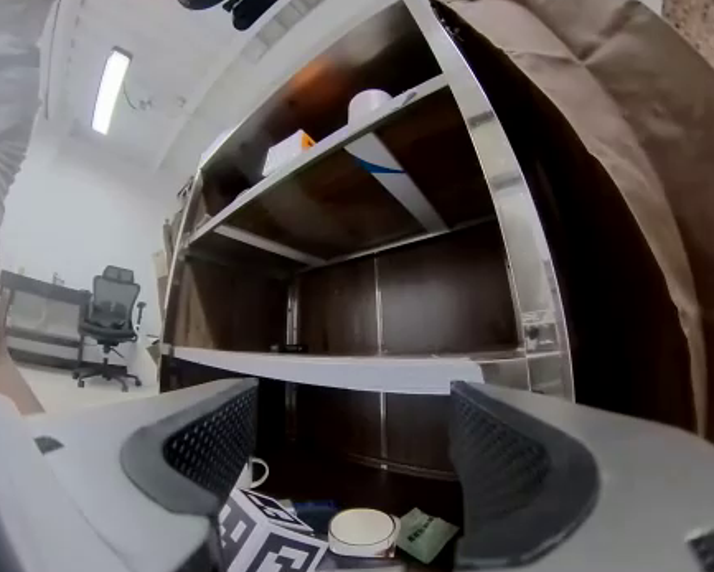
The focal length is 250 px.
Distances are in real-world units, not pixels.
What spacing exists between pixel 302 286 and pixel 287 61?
1926 mm

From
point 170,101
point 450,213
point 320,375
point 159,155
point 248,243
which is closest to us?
point 320,375

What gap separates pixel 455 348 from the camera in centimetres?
56.2

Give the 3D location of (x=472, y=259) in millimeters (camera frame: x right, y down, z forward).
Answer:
(275, -59, 562)

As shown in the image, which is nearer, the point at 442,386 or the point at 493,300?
the point at 442,386

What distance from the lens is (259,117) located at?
0.498 metres

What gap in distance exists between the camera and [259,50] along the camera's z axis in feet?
5.115

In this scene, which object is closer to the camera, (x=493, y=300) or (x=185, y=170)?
(x=493, y=300)

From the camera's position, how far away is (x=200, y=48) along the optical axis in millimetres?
1424

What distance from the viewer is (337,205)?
48.2 centimetres

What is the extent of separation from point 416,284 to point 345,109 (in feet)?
1.544

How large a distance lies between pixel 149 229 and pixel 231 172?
3.183 m

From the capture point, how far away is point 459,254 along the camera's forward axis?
58.3 centimetres

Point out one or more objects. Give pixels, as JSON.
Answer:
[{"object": "green packet", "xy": [426, 534]}]

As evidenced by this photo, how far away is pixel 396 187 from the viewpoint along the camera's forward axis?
421 mm

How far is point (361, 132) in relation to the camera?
0.947ft

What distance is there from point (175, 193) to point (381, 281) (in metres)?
3.858

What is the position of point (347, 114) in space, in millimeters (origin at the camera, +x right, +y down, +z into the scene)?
(-22, -408, 512)
